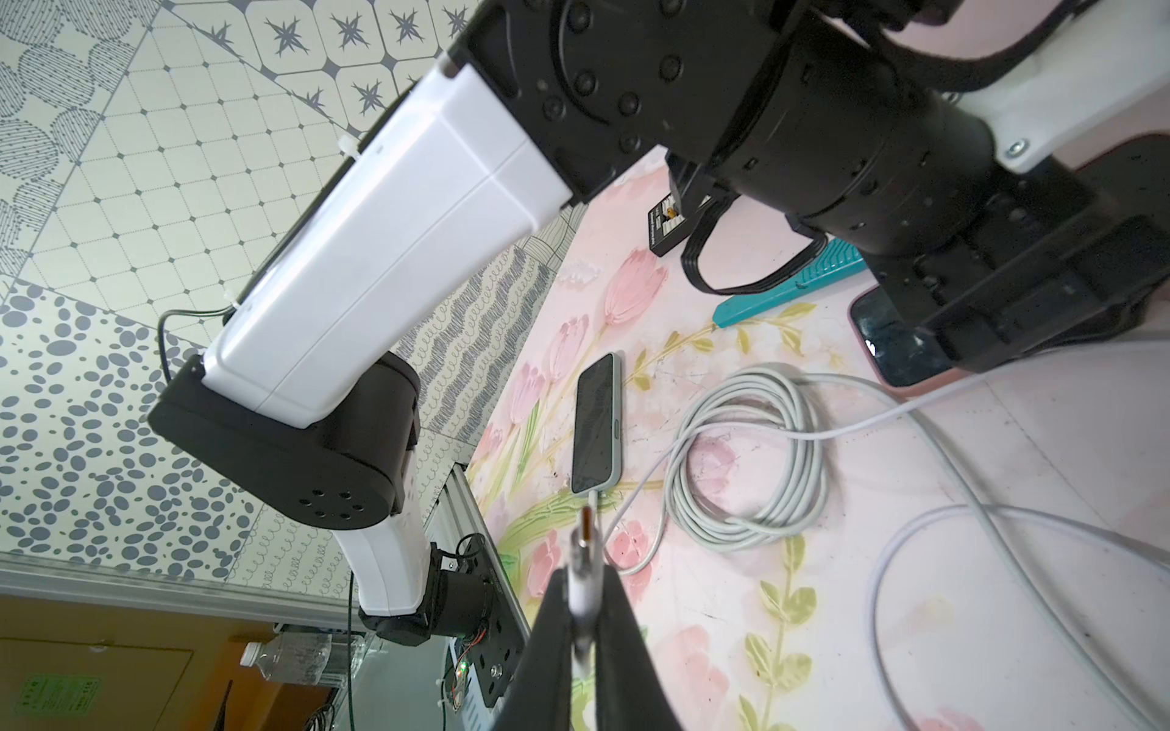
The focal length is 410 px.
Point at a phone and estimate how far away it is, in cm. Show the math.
Location: (599, 384)
Endpoints: (594, 490), (604, 355)
Size in pixels = sqrt((604 - 594)^2 + (490 - 355)^2) = 135 px
Real size ≈ 14.8 cm
Depth = focal length * real size / size in pixels = 410 * 14.8 / 135 = 44.9 cm
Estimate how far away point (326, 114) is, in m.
0.60
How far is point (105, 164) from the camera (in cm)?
50.5
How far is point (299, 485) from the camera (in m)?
0.22
